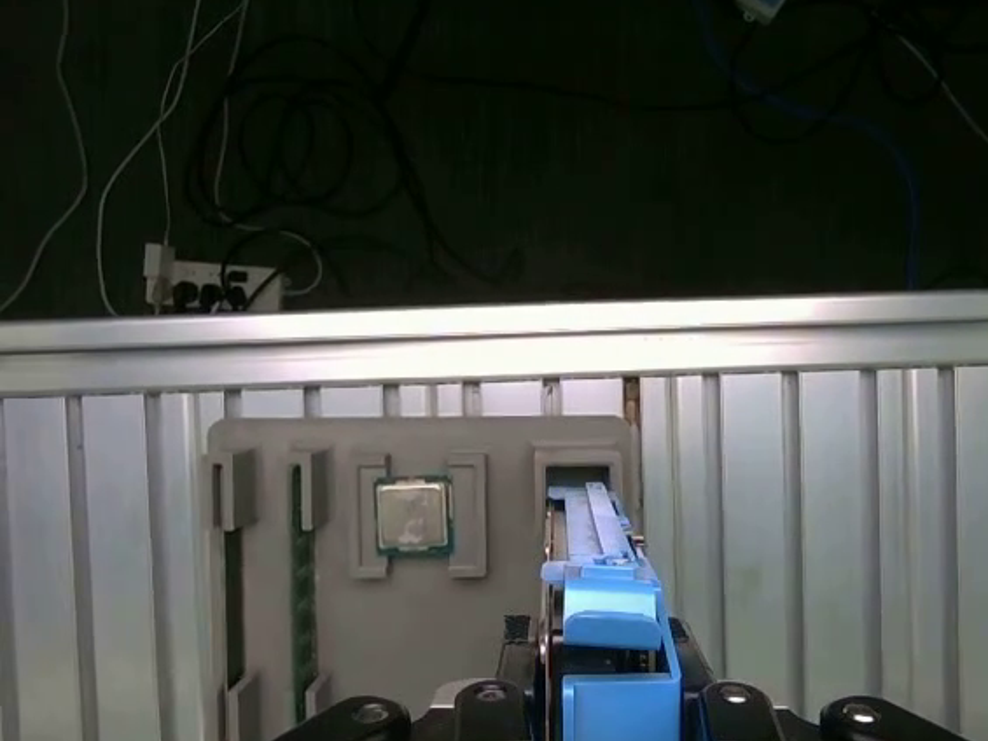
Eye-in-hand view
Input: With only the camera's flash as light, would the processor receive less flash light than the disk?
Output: yes
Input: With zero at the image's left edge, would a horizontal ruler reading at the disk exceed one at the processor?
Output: yes
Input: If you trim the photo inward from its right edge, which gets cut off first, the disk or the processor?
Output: the disk
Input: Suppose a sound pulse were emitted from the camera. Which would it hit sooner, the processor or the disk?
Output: the disk
